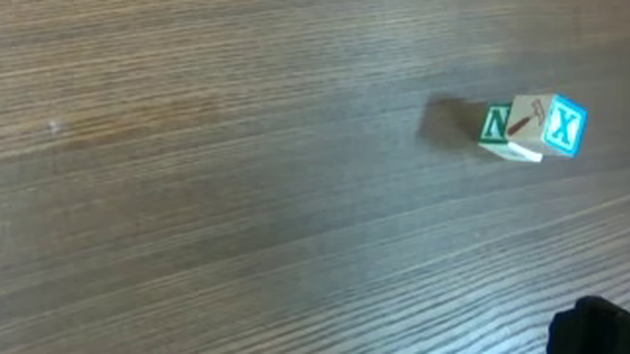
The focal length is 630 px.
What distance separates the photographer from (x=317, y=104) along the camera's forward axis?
371mm

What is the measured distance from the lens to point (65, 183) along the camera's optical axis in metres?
0.31

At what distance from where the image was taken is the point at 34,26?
11.52 inches

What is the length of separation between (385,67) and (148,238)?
6.92 inches

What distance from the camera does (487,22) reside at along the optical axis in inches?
16.83

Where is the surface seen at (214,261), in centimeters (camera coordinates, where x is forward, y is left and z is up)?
(34.9, 5.5, -4.6)

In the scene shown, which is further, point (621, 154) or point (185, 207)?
point (621, 154)

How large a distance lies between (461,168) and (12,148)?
0.903 feet

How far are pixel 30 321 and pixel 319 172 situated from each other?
0.17m

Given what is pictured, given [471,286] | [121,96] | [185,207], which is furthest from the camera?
[471,286]

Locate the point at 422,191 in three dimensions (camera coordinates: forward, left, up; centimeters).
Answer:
(41.2, -6.7, -0.8)

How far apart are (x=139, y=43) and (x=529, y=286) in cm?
31.5

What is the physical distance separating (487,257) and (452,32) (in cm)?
15.3

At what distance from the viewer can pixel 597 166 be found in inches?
19.17

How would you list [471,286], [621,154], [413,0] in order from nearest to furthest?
[413,0] → [471,286] → [621,154]

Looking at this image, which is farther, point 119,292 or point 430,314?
point 430,314

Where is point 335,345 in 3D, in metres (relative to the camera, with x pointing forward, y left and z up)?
(0.390, -0.011, -0.099)

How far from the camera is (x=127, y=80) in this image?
317 millimetres

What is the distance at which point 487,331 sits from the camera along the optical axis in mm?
446

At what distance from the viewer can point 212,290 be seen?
350 millimetres

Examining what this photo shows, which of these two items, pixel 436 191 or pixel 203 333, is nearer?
pixel 203 333

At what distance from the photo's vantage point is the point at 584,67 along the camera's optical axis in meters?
0.47

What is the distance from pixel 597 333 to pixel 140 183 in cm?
26.7
